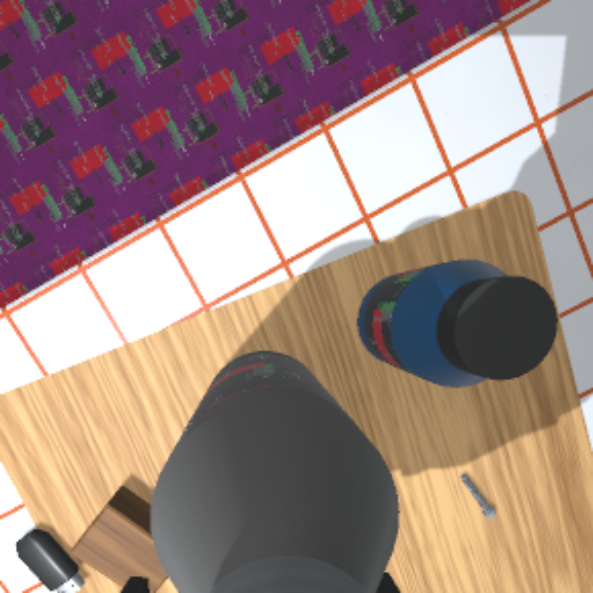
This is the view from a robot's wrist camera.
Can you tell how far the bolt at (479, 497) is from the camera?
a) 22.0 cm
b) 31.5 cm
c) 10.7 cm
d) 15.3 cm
a
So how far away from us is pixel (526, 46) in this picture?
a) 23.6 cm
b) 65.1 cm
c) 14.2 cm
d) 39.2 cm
a
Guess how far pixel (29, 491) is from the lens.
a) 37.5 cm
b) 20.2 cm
b
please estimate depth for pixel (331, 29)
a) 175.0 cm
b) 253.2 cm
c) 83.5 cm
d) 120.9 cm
d
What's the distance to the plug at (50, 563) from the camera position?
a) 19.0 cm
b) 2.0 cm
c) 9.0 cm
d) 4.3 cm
a
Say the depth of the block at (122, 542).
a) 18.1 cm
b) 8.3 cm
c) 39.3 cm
a
